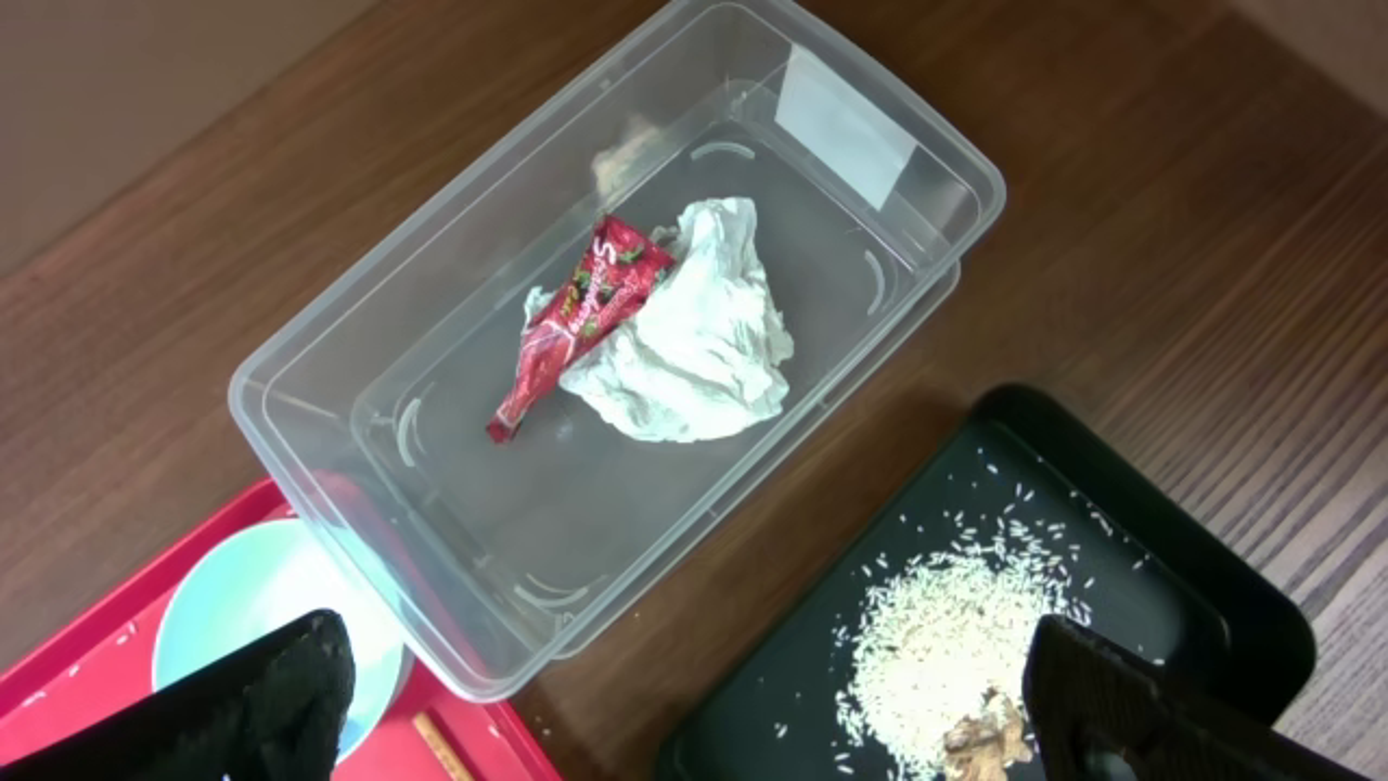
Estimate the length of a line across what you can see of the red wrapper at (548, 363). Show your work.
Actual span ≈ 13.6 cm
Endpoints: (493, 440), (641, 236)
Apparent span = √((641 − 493)² + (440 − 236)²) = 252 px
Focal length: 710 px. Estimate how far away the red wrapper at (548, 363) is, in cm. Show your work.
Depth = focal length × actual span / apparent span = 710 × 13.6 / 252 = 38.3 cm
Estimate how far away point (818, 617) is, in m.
0.37
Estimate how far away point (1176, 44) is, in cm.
44.9
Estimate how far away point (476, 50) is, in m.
0.47
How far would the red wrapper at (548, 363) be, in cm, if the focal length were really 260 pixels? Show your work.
Depth = focal length × actual span / apparent span = 260 × 13.6 / 252 = 14.0 cm
